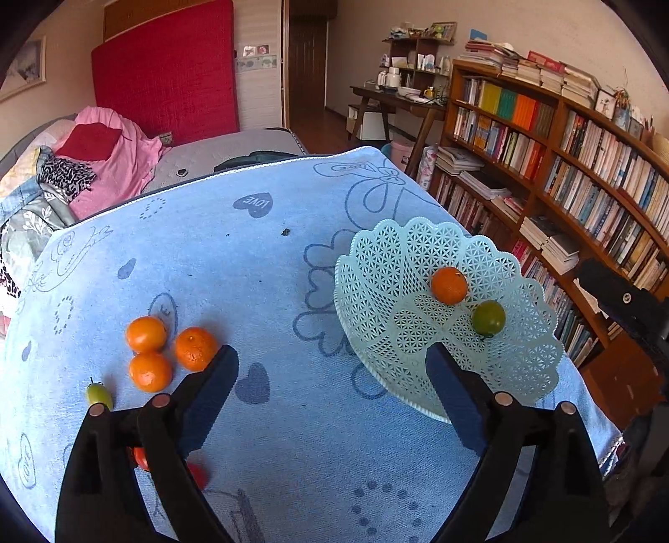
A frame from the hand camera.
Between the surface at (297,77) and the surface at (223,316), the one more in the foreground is the surface at (223,316).
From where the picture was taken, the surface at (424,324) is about 22.6 centimeters away.
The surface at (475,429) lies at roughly 6.2 centimeters from the camera.
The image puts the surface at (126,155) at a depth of 112.7 centimeters.
